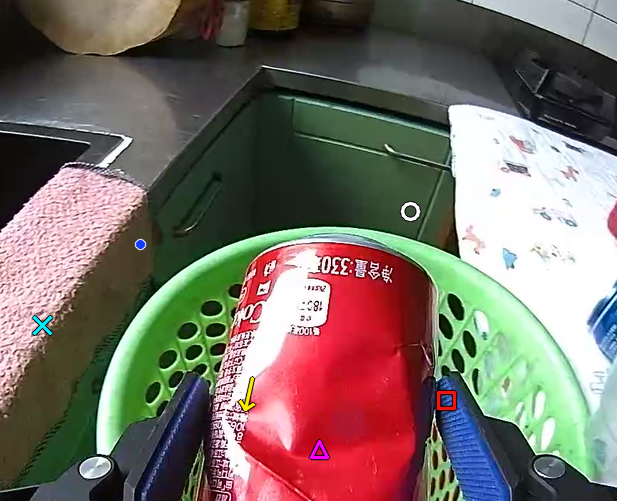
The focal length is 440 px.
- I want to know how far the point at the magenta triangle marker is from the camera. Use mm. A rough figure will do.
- 91 mm
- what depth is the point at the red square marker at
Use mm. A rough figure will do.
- 107 mm
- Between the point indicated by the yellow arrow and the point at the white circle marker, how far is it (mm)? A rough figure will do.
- 684 mm
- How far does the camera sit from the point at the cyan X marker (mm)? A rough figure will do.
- 238 mm
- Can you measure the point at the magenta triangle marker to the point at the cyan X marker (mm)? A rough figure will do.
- 224 mm
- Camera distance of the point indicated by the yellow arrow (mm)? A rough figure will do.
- 100 mm
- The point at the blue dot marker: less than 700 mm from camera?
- yes
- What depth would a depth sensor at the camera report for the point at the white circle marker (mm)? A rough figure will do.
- 748 mm
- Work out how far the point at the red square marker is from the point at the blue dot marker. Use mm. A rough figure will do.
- 303 mm
